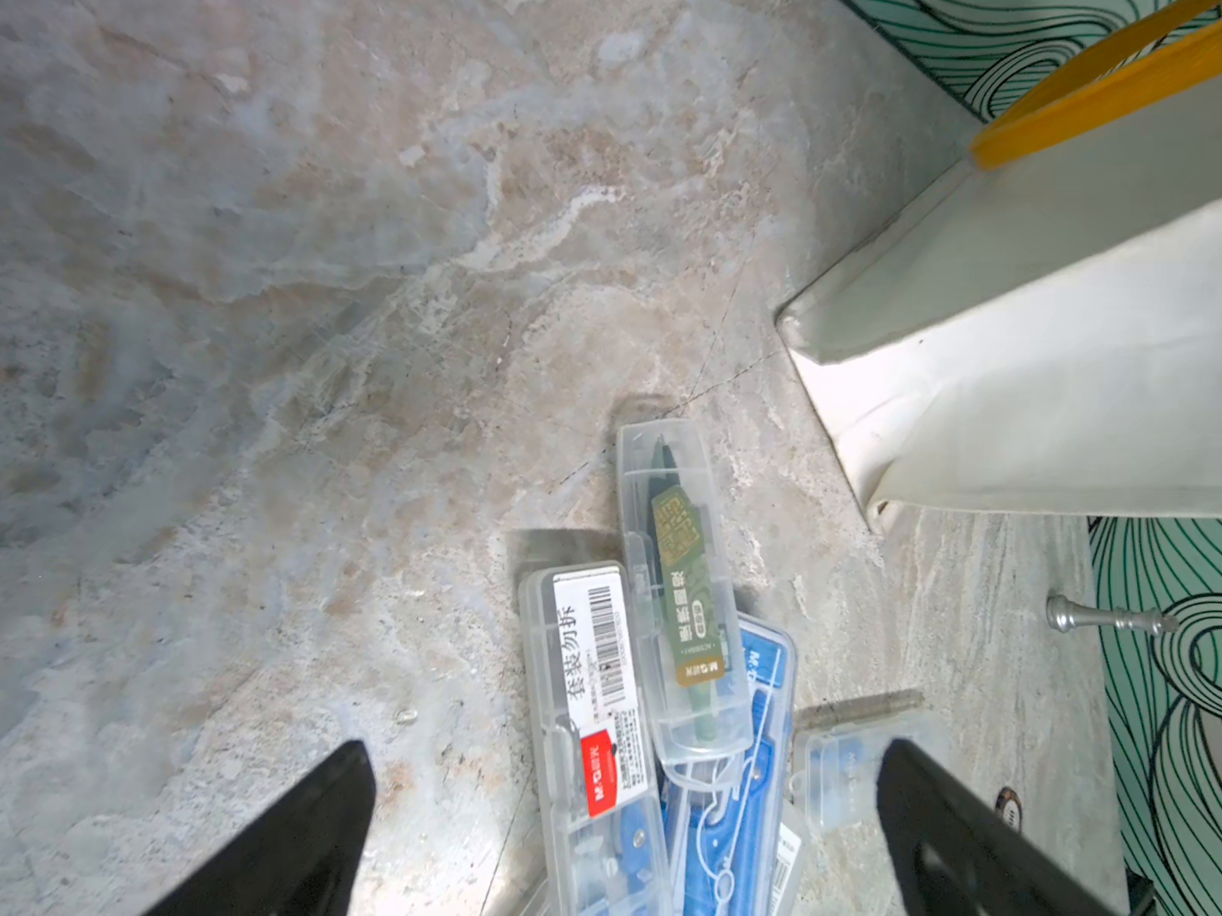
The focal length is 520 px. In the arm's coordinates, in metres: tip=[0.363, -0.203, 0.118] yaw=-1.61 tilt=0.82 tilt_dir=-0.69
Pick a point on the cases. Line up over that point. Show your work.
Cases: at (599, 694)
Spot straight below the gripper: (459, 655)
Gap right in the image ≈ 0.046 m
Gap up in the image ≈ -0.014 m
Image right, in the arm's axes = (cos(yaw), sin(yaw)) = (cos(-1.61), sin(-1.61)) = (-0.039, -0.999)
Image up, in the arm's axes = (-sin(yaw), cos(yaw)) = (0.999, -0.039)
Move = gap right × image right + gap up × image up = 0.046 × (-0.039, -0.999) + (-0.014) × (0.999, -0.039) = (-0.016, -0.045) m
Goal = tip + move = (0.363, -0.203) + (-0.016, -0.045) = (0.347, -0.248) m
Length of the move = √((-0.016)² + (-0.045)²) = 0.048 m
Lined up to begin with (within 0.02 m)? 0.048 ≥ 0.02, so no
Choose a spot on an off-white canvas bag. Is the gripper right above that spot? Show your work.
Off-white canvas bag: at (1098, 350)
Spot straight below the gripper: (459, 655)
Gap right in the image ≈ 0.240 m
Gap up in the image ≈ 0.114 m
Image right, in the arm's axes = (cos(yaw), sin(yaw)) = (cos(-1.61), sin(-1.61)) = (-0.039, -0.999)
Image up, in the arm's axes = (-sin(yaw), cos(yaw)) = (0.999, -0.039)
Move = gap right × image right + gap up × image up = 0.240 × (-0.039, -0.999) + 0.114 × (0.999, -0.039) = (0.105, -0.244) m
Goal = tip + move = (0.363, -0.203) + (0.105, -0.244) = (0.468, -0.447) m
Length of the move = √(0.105² + (-0.244)²) = 0.266 m
Lined up (within 0.02 m)? 0.266 ≥ 0.02, so no
